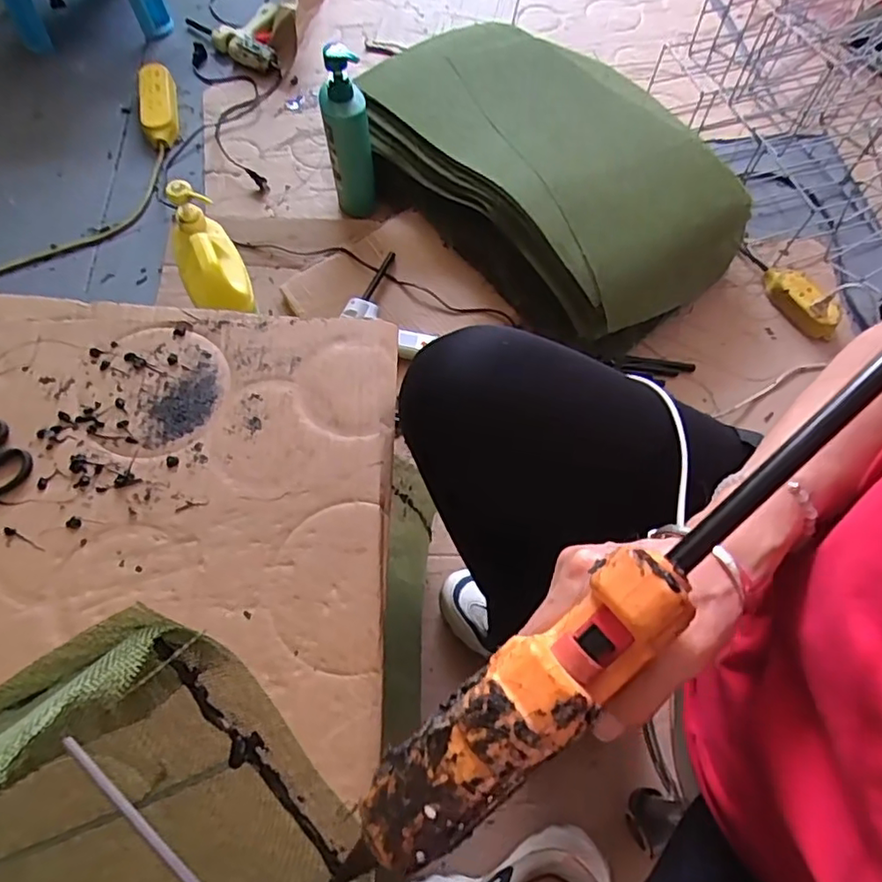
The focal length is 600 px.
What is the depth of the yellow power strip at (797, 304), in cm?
95.7
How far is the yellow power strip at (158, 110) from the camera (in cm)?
111.2
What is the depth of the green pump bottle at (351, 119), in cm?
92.5
